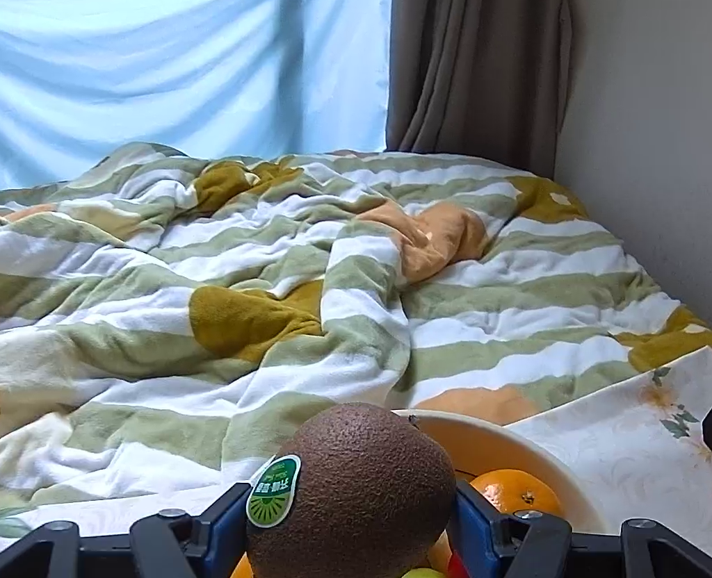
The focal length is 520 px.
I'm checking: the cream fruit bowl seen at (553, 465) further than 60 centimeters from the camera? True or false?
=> false
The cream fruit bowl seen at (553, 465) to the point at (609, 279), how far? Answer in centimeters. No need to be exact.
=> approximately 62 centimeters
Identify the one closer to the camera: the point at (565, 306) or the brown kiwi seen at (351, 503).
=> the brown kiwi seen at (351, 503)
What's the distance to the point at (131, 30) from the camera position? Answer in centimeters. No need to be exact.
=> approximately 110 centimeters
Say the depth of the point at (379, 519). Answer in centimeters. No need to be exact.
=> approximately 11 centimeters
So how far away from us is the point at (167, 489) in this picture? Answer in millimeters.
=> approximately 424 millimeters
